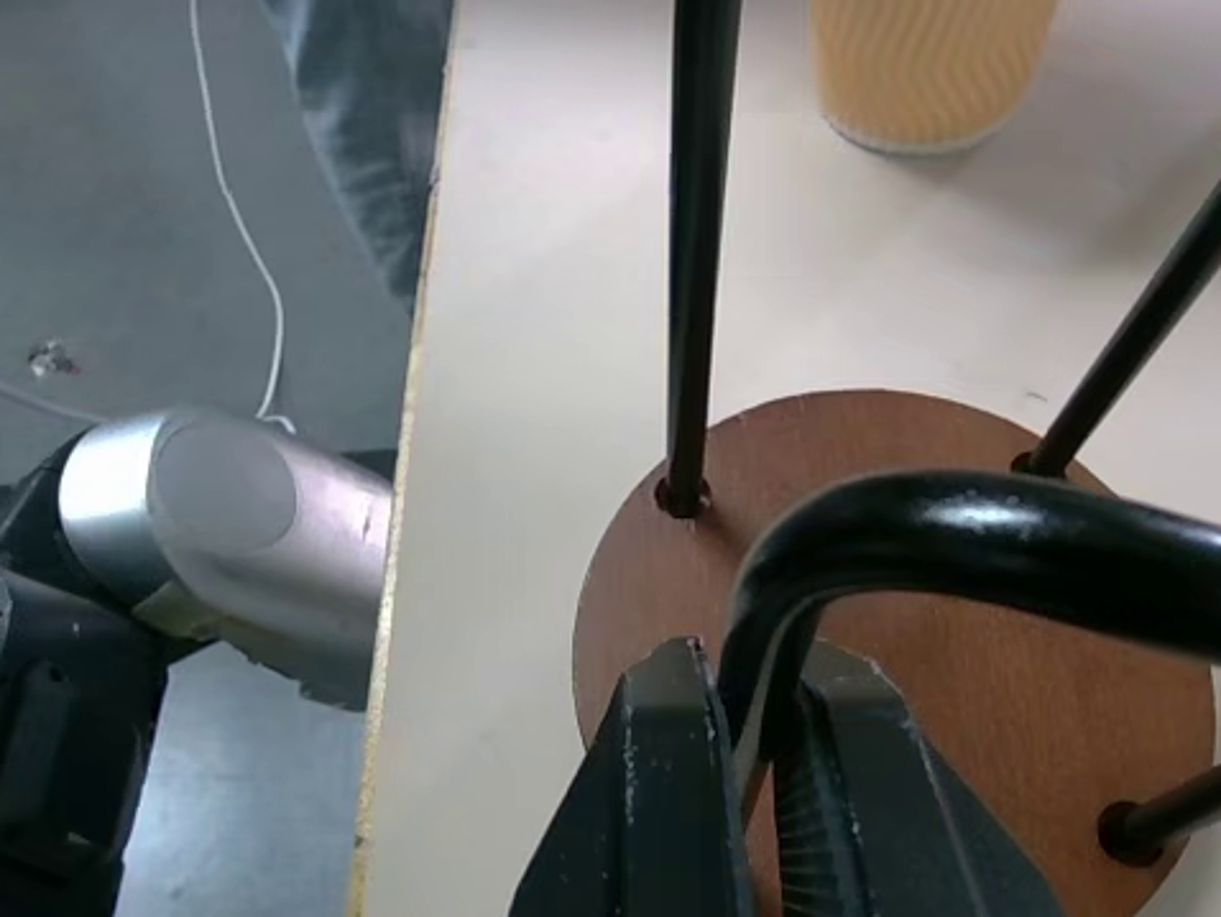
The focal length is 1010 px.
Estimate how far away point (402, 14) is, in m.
0.77
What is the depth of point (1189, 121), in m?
0.24
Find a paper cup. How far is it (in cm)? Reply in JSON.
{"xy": [931, 37], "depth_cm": 21.9}
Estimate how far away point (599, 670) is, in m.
0.16
